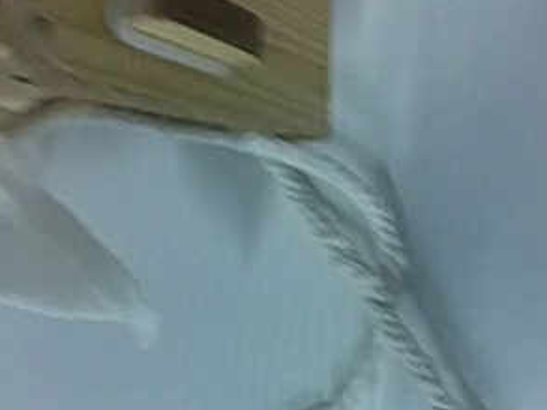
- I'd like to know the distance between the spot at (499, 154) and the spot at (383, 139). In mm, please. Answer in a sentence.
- The spot at (383, 139) lies at a distance from the spot at (499, 154) of about 33 millimeters.
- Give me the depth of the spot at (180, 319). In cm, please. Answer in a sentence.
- Measured from the camera, the spot at (180, 319) is 21.4 centimeters away.
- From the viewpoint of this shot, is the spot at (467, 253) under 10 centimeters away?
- No.
